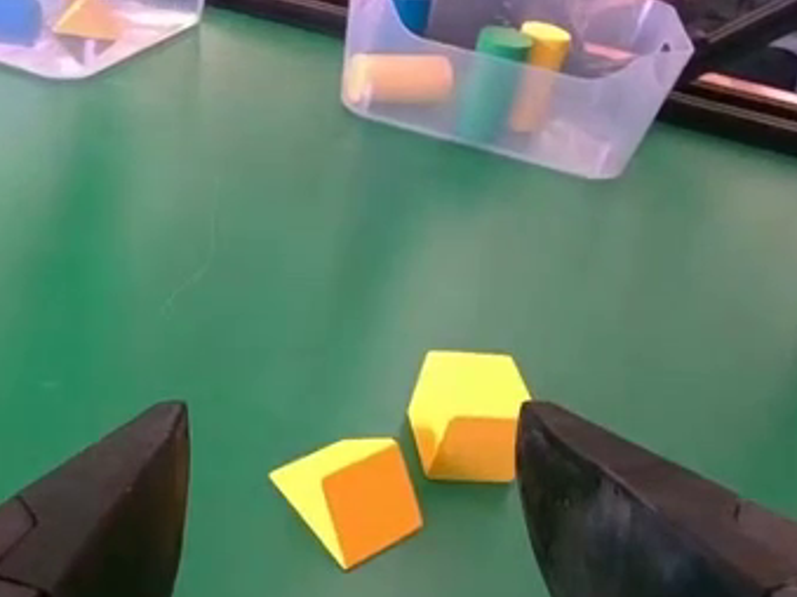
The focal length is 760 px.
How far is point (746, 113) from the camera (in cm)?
55.1
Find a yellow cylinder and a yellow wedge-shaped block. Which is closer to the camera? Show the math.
Yellow cylinder: at (389, 78), depth ≈ 45.9 cm
Yellow wedge-shaped block: at (346, 487), depth ≈ 21.7 cm
Depths: 21.7 < 45.9
Closer to the camera: yellow wedge-shaped block
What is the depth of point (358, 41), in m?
0.458
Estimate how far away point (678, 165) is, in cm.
49.4
